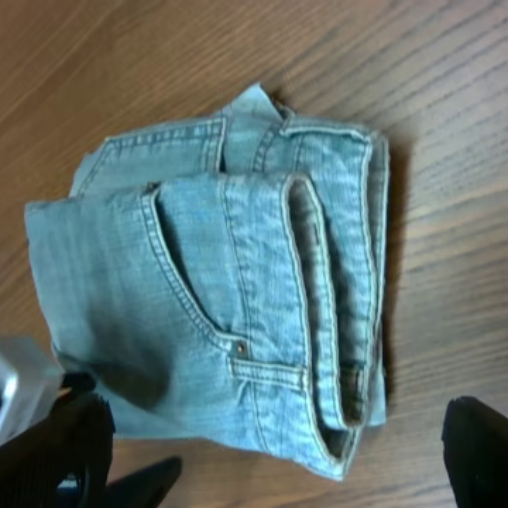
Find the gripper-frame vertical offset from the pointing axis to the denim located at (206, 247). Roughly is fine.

3 centimeters down

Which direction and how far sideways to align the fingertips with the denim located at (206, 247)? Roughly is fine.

4 centimeters left

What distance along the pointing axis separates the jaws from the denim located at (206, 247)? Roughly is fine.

16 centimeters

